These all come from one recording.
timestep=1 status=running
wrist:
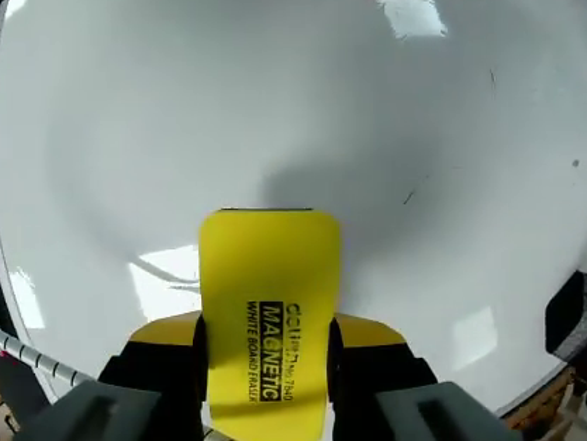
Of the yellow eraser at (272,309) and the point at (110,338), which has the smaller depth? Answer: the yellow eraser at (272,309)
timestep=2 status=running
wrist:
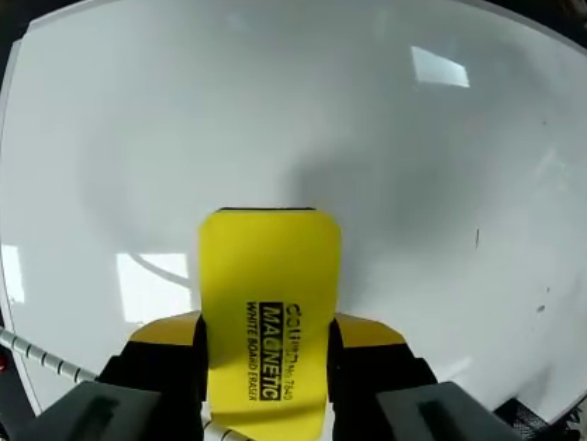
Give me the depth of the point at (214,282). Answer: approximately 0.093 m
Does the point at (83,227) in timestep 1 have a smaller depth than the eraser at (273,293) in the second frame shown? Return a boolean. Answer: false
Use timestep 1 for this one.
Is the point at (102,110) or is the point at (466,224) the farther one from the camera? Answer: the point at (466,224)
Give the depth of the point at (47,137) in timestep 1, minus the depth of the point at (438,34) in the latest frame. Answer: -0.045 m
